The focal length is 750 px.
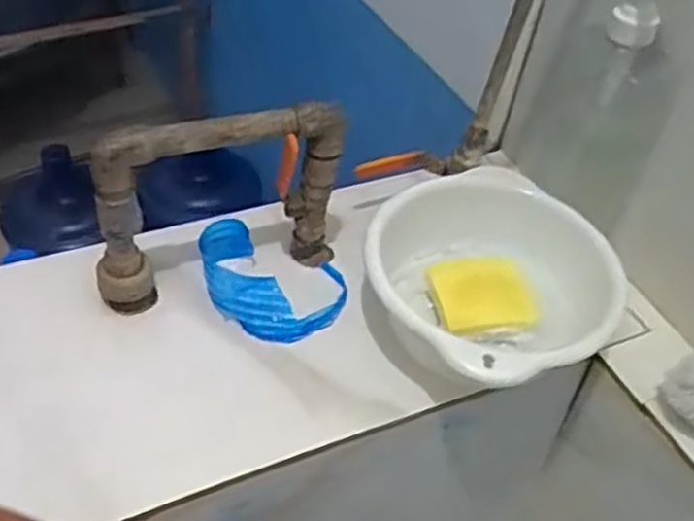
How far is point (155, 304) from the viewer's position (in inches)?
24.75

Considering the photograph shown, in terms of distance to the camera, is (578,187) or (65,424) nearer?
(65,424)

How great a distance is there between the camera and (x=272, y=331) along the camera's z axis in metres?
0.612

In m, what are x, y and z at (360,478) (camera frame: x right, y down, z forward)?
(0.011, 0.176, 0.606)

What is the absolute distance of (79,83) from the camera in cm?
201.6

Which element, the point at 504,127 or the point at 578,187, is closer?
the point at 578,187

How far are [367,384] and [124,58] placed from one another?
5.213 ft

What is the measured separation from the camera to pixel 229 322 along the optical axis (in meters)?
0.632

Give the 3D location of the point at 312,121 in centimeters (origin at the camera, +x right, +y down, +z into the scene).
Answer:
(-2.7, -10.6, 56.8)

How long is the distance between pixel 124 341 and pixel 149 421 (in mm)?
72

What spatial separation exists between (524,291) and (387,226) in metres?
0.126

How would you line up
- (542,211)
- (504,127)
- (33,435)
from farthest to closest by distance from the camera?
(504,127)
(542,211)
(33,435)

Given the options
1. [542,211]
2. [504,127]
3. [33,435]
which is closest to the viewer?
[33,435]

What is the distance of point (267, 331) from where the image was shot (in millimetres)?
611

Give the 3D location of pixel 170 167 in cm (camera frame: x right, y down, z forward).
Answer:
(-32.6, -17.1, 136.9)

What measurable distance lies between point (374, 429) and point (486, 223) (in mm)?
203

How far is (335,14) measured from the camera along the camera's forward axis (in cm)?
139.9

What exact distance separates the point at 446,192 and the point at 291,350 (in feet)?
0.615

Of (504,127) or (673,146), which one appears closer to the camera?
(673,146)

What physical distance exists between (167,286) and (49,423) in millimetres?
146

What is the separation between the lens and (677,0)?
1.834ft

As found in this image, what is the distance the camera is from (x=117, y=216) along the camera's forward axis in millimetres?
555

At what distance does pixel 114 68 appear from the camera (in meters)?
1.969
